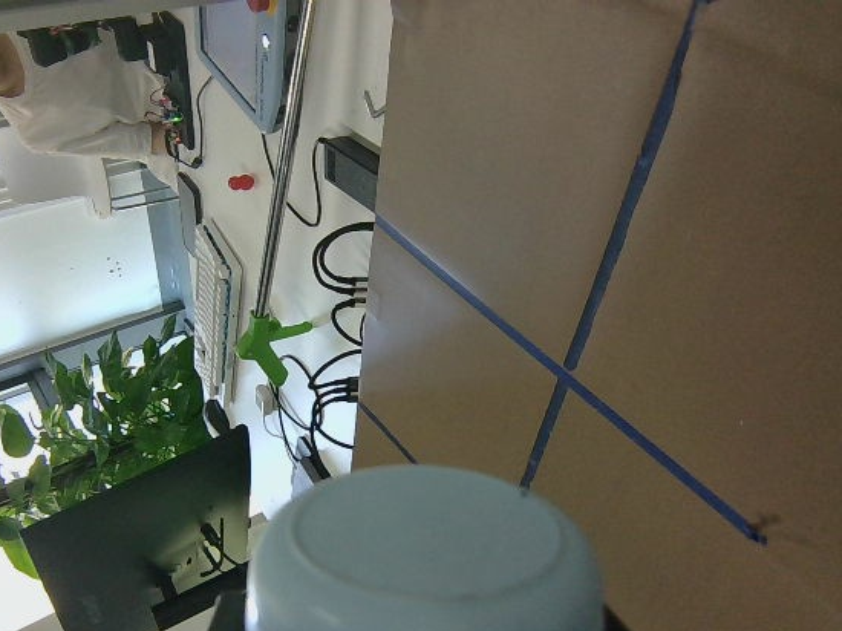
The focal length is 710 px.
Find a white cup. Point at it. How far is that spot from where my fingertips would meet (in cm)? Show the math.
Where the fingertips would meet: pixel (407, 624), depth ~ 16.0 cm
White cup: pixel (424, 598), depth ~ 10.0 cm
Ahead = object depth - fingertip depth = 10.0 - 16.0 = -6.0 cm
Right of the fingertips ~ -0.2 cm
Down from the fingertips ~ -2.5 cm
Total distance = sqrt(ahead**2 + right**2 + down**2) = sqrt((-6.0)**2 + (-0.2)**2 + (-2.5)**2) = 6.5 cm
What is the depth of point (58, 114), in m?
1.38
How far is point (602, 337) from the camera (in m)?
0.47
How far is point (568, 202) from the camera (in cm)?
45.6
